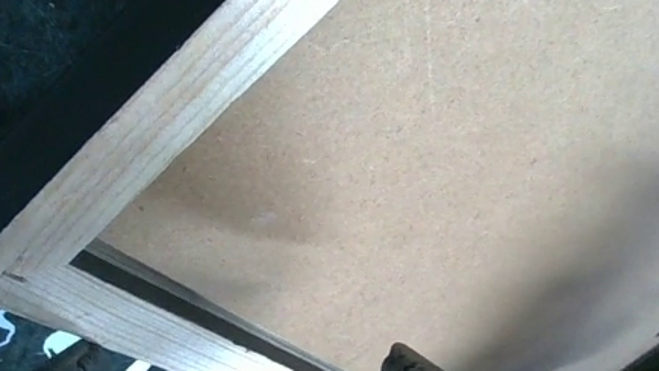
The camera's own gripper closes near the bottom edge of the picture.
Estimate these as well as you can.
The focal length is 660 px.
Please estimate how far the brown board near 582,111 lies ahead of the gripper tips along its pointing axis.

5.8 cm

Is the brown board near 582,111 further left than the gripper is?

no

